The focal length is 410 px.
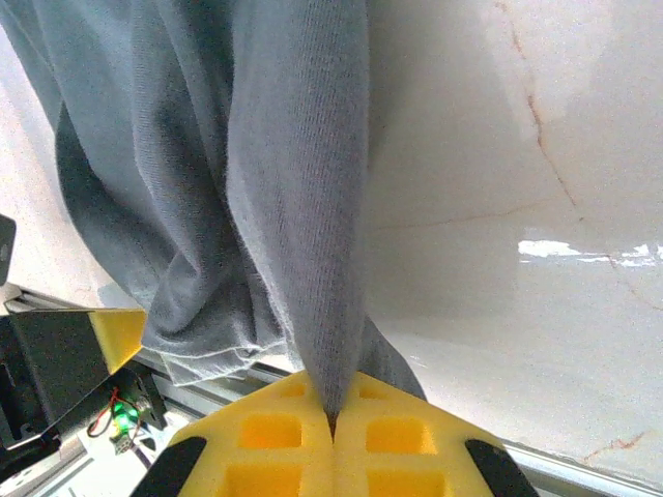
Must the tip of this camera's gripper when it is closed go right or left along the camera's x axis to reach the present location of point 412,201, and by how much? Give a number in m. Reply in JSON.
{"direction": "right", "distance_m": 0.026}

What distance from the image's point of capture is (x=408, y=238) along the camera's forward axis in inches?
5.58

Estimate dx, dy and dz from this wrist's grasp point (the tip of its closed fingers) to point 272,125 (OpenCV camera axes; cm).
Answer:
(-1.5, -6.2, 0.2)

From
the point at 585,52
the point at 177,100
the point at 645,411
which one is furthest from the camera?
the point at 177,100

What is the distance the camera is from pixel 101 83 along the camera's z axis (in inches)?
7.99

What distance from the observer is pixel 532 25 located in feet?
0.316

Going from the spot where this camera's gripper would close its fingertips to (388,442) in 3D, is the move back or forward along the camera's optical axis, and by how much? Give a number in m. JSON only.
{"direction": "back", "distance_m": 0.021}

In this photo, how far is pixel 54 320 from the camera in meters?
0.205

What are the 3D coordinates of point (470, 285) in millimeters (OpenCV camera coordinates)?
(47, 12, 135)

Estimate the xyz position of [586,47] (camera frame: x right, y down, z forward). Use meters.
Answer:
(0.059, -0.046, 0.092)

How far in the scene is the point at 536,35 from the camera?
0.097m

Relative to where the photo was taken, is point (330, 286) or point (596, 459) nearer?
point (330, 286)

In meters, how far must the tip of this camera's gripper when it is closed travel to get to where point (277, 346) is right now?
0.102

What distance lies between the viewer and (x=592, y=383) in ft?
0.408

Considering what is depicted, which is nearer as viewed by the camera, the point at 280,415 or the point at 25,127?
the point at 280,415

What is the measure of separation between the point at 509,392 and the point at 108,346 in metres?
0.196

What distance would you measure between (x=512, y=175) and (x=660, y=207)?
0.113ft

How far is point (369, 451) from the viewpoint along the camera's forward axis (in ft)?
0.204

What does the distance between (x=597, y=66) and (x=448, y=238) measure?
6.0cm

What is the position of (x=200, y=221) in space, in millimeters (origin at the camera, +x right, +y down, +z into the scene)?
(-52, -11, 162)

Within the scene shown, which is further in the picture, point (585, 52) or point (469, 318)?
point (469, 318)

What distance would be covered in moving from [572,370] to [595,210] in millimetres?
53

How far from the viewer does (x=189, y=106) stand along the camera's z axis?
151mm

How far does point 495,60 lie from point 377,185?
5.2cm

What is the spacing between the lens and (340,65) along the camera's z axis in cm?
8.6

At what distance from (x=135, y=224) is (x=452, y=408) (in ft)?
0.627

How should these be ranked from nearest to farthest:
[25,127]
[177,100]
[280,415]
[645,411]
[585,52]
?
[280,415] < [585,52] < [645,411] < [177,100] < [25,127]
